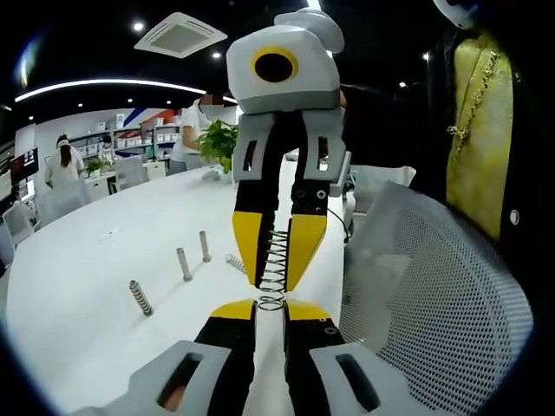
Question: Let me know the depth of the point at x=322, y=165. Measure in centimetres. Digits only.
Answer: 11

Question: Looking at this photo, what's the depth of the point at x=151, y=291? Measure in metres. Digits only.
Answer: 0.23

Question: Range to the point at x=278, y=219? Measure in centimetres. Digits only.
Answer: 50

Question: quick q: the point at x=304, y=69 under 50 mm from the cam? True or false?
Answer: false

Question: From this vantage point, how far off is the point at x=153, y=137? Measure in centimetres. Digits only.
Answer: 331

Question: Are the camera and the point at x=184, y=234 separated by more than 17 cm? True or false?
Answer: true

